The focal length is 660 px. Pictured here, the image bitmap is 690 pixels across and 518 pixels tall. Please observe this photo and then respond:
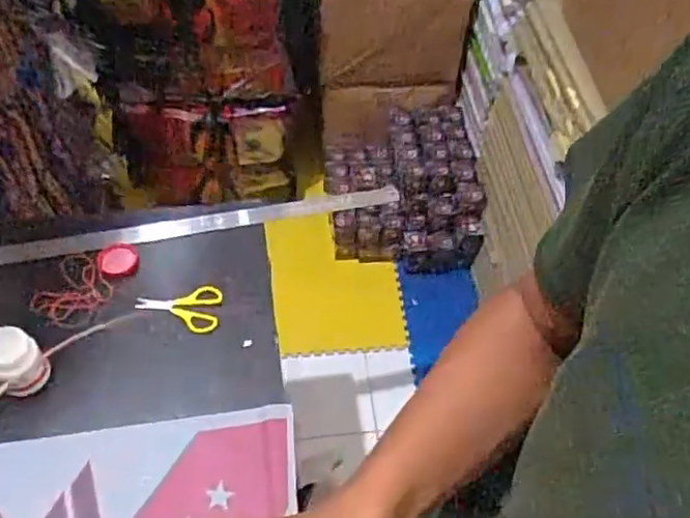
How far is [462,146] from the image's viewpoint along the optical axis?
169.6 cm

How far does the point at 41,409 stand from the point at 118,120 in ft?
3.15

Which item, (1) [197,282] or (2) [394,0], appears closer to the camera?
(1) [197,282]

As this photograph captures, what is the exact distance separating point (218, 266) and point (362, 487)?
0.63 metres

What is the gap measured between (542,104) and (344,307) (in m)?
0.85

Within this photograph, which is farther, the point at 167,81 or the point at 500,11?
the point at 167,81

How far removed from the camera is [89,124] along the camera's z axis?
1577 millimetres

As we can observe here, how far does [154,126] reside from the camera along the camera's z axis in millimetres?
1649

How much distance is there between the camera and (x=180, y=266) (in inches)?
36.86

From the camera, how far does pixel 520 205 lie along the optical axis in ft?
4.86

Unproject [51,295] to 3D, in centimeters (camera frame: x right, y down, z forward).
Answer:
(-40.6, 5.1, 90.7)

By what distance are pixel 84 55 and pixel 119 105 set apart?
8.20 inches

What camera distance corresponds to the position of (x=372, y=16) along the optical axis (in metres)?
1.45

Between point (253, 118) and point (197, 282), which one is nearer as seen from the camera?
point (197, 282)

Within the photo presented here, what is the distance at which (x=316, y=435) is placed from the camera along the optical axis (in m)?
1.61

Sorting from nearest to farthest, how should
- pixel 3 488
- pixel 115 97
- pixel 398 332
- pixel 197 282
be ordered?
pixel 3 488 → pixel 197 282 → pixel 115 97 → pixel 398 332

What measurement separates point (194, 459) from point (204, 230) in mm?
344

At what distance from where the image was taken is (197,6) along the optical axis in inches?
54.36

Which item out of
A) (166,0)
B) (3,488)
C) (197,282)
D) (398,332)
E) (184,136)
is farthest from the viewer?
(398,332)

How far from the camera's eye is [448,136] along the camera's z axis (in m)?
1.70

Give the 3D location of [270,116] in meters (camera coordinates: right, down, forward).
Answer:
(-0.184, -0.354, 1.632)

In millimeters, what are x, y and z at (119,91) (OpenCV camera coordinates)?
(-521, -387, 1517)

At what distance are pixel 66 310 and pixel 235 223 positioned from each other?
0.881ft
